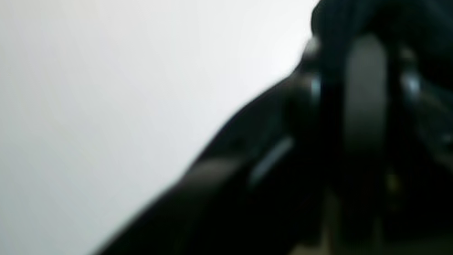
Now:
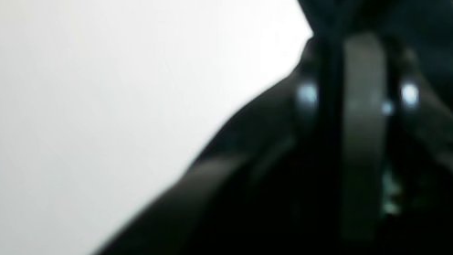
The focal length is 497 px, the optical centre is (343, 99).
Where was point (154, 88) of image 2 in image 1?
out of view
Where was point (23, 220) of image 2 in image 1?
[199, 15]
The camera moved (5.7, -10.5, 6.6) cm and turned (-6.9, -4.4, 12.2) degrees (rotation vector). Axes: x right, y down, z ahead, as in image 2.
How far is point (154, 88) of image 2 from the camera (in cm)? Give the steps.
In image 1: out of view, so can't triangulate
Estimated depth ≈ 20.8 cm
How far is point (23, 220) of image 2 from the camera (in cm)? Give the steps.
In image 1: (199, 15)
Lens distortion: small
Corrected for the turn = (199, 15) rotated by (6.9, 4.4, -12.2) degrees = (216, -16)
Disparity in y = -16 − 220 = -236 px
Pixels from centre = -16 − 99 = -115 px
Depth = (focal length × move down − pixels from centre × move ahead) / disparity = (497 × (-10.5) − (-115) × 6.6) / (-236) = (-5218.5 − (-759)) / (-236) = -4459.5 / (-236) = 18.9 cm
